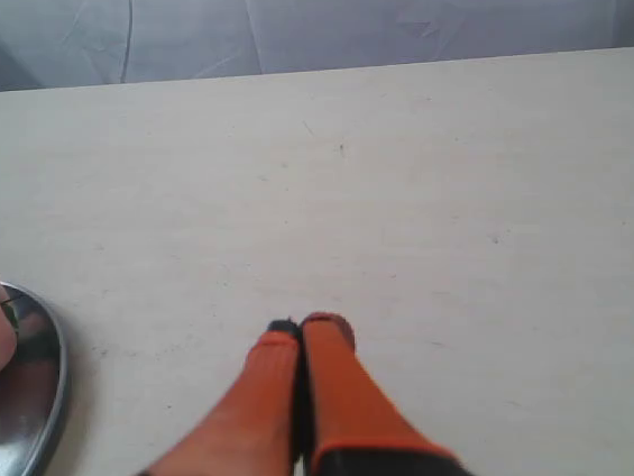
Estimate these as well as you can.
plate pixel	(38, 383)
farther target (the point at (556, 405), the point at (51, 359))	The point at (51, 359).
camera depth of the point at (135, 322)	0.401 m.
